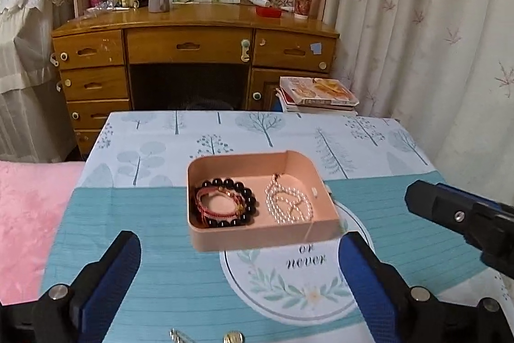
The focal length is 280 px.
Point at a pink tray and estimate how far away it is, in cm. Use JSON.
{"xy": [264, 239], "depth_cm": 31.9}
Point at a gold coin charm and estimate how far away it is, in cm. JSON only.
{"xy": [233, 340], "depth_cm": 23.9}
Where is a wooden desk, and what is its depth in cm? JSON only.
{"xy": [192, 47], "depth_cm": 100.2}
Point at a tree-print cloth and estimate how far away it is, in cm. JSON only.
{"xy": [156, 261], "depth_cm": 30.7}
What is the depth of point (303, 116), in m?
0.575
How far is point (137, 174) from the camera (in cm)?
41.6
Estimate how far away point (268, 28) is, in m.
0.970
